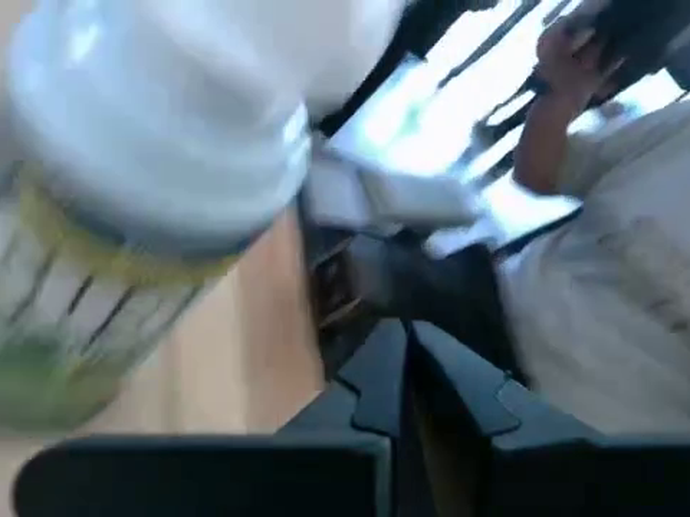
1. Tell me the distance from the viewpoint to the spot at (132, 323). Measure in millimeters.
128 millimeters.
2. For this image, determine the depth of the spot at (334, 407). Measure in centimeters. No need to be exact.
6 centimeters.
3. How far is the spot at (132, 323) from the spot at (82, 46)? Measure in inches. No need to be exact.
3 inches.
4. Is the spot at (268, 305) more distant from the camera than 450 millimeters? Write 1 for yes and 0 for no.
0
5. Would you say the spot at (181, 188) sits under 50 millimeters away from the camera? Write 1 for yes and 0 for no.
0
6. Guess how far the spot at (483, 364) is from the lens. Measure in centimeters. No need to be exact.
8 centimeters.
